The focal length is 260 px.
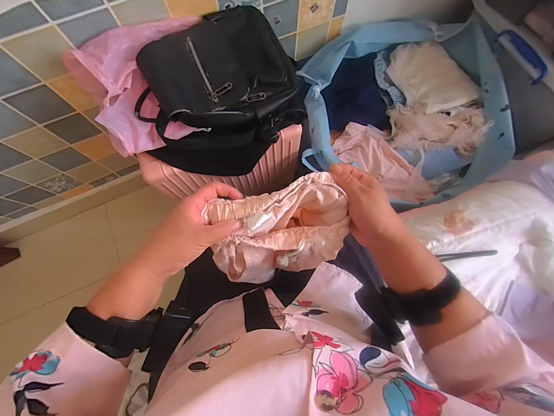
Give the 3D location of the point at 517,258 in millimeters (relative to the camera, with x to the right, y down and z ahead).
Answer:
(476, 101, 511)

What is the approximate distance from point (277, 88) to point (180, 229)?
42.7 cm

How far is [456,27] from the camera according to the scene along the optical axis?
813 mm

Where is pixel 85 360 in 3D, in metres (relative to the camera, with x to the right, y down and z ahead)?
(-0.174, 0.138, 0.234)

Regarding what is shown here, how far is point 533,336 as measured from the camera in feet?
1.55

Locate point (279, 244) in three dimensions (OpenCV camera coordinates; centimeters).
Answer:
(0.3, 4.6, 32.5)

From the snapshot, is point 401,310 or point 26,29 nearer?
point 401,310

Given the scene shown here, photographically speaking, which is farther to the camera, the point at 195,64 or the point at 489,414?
the point at 195,64

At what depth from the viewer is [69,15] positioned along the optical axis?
0.48m

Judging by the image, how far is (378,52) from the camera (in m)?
0.86

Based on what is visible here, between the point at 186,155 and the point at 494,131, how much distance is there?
2.896 ft

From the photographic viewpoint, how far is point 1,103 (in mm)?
582

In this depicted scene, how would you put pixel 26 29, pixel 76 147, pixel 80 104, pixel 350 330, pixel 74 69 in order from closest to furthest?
pixel 350 330 < pixel 26 29 < pixel 74 69 < pixel 80 104 < pixel 76 147

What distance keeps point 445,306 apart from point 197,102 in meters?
0.54

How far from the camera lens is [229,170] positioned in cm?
70.2

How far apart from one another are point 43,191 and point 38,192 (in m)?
0.01

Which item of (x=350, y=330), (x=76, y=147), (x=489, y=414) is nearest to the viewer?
(x=489, y=414)

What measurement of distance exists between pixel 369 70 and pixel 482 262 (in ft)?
2.17

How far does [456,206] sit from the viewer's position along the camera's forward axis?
565 mm

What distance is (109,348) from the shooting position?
0.25m

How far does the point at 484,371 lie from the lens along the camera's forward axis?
0.788ft

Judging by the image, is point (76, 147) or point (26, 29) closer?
point (26, 29)

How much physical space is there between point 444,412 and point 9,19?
79.2cm
